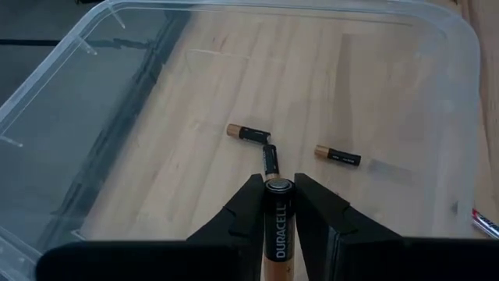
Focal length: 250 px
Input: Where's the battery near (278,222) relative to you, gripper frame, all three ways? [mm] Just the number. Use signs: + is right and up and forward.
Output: [+0, -6, -17]
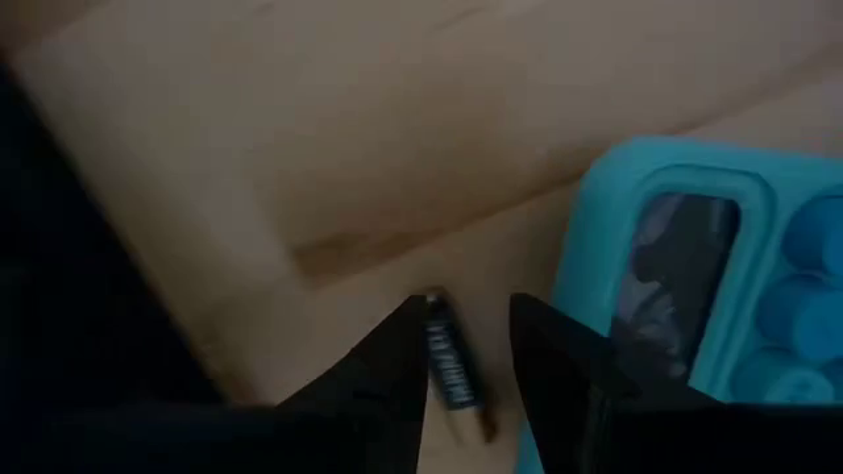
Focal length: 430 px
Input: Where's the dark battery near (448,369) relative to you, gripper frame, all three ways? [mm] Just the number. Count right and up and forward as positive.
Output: [-3, -27, +13]
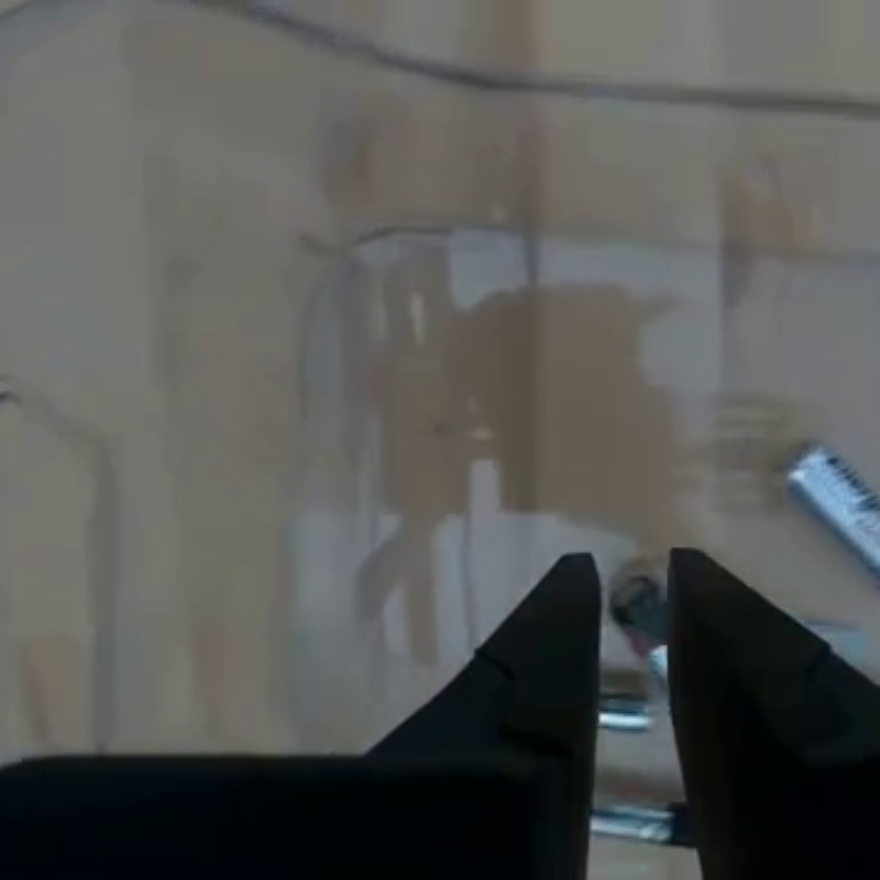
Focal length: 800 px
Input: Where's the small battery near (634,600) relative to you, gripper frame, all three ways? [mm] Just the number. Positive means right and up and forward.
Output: [+12, -46, +71]
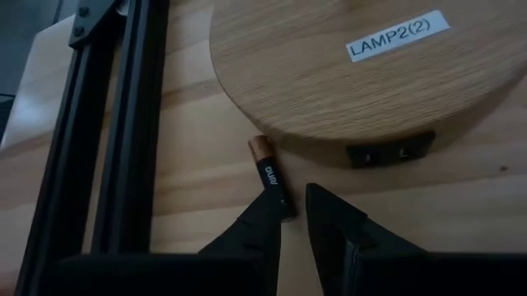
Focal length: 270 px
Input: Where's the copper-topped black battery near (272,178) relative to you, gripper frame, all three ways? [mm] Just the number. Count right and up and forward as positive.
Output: [-7, +1, +16]
